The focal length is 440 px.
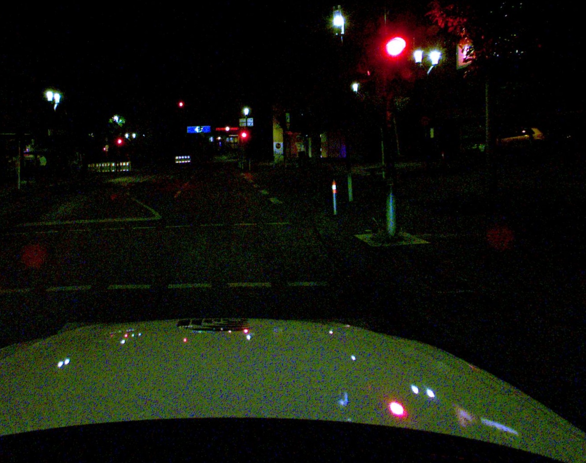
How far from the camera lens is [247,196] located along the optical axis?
14836 millimetres

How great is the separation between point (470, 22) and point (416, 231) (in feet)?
13.4

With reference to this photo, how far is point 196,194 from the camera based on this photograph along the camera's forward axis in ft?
51.6

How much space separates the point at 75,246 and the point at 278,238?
3.49m

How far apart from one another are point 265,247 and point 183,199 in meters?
8.10

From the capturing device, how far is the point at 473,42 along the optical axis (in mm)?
5655

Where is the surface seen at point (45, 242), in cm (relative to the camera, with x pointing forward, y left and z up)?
(750, 456, -27)

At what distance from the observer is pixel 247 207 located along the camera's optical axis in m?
12.0

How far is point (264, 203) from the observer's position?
12521 mm

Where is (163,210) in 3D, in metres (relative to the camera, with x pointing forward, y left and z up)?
(11.53, 3.52, 0.51)

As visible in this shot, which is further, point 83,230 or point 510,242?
point 83,230

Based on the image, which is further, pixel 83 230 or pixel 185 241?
pixel 83 230

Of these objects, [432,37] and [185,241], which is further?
[185,241]

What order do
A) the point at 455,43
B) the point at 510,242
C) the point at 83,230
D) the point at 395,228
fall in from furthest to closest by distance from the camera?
the point at 83,230 → the point at 395,228 → the point at 510,242 → the point at 455,43

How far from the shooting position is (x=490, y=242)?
7.17 meters

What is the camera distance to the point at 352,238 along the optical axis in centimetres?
763

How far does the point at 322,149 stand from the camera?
46.7 m

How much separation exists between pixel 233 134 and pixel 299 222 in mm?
54497

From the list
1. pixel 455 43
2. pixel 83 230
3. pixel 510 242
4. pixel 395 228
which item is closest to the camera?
pixel 455 43

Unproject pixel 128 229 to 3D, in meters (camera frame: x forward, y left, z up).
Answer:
(8.62, 3.38, -0.01)

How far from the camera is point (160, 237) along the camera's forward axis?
7719 mm

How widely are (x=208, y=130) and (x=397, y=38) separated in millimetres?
55955

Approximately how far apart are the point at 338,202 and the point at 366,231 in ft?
12.7
